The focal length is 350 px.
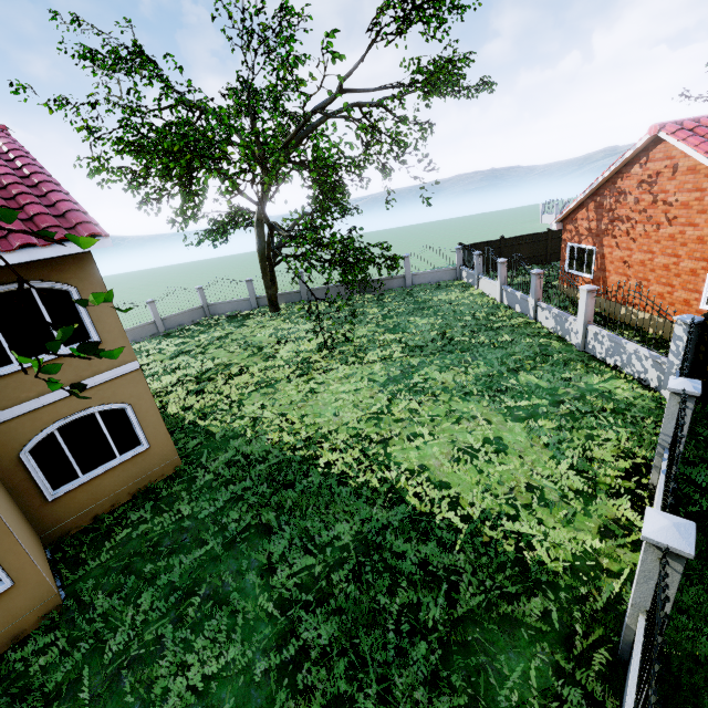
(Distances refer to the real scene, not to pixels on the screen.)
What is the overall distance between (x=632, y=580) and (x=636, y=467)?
289cm

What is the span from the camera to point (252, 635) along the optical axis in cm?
582

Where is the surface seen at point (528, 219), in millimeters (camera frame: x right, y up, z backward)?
(27040, 20859, -54938)

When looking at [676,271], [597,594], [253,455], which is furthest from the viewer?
[676,271]

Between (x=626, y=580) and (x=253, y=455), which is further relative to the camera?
(x=253, y=455)

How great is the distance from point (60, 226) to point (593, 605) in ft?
38.4

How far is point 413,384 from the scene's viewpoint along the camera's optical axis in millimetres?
12602

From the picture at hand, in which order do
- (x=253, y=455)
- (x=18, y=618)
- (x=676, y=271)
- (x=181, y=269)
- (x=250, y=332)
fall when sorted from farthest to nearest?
(x=181, y=269)
(x=250, y=332)
(x=676, y=271)
(x=253, y=455)
(x=18, y=618)

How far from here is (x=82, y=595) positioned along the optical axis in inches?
267

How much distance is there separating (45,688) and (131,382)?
5.67 metres

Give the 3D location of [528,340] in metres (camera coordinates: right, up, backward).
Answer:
(7.06, 0.56, -14.34)

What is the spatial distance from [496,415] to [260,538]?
705 cm

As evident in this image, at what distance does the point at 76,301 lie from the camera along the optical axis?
1888mm

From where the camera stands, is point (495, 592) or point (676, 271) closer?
point (495, 592)

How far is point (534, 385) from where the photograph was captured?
11281mm

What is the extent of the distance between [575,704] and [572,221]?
17788mm

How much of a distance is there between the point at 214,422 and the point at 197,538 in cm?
475

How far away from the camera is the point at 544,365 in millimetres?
12203

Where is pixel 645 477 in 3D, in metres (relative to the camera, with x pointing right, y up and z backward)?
(6.11, -2.59, -7.43)

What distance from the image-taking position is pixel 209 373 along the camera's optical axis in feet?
53.9

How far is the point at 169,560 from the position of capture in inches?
284

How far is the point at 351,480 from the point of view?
8.48 metres

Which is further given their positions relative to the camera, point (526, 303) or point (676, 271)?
point (526, 303)
